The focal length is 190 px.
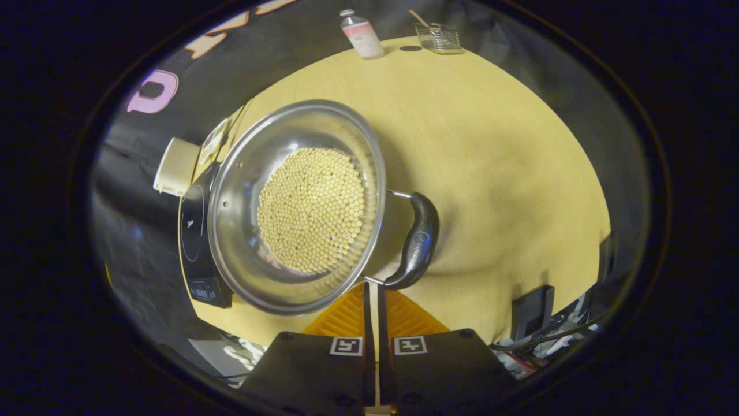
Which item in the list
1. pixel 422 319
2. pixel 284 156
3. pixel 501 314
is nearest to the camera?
pixel 422 319

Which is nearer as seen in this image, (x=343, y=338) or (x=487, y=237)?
(x=343, y=338)

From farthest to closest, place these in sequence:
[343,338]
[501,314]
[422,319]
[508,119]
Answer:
[508,119] > [501,314] > [422,319] > [343,338]

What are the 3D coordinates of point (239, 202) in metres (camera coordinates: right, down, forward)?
(-0.222, -0.019, 0.258)

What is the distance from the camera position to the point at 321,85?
0.311m

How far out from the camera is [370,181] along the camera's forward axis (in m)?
0.223

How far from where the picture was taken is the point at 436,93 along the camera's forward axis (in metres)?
0.222

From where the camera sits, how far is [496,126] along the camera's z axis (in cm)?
18.4

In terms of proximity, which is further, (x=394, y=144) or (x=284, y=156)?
(x=284, y=156)

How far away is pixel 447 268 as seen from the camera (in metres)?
0.181

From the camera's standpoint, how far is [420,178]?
20.8 centimetres

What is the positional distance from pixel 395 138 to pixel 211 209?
0.311 meters

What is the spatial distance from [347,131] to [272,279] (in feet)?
0.820

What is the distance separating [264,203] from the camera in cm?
27.7

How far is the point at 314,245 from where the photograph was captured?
0.238m

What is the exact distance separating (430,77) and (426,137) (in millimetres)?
167

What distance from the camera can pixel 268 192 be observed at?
27.7cm

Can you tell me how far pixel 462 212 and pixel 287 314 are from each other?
0.770 ft

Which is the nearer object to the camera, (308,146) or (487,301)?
(487,301)

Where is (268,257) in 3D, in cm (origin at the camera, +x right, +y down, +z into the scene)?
(-16.1, 8.1, 25.6)

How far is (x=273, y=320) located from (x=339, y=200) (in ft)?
0.934

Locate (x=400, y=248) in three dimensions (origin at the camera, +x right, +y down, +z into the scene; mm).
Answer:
(35, 46, 204)

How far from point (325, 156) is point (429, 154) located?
0.146m
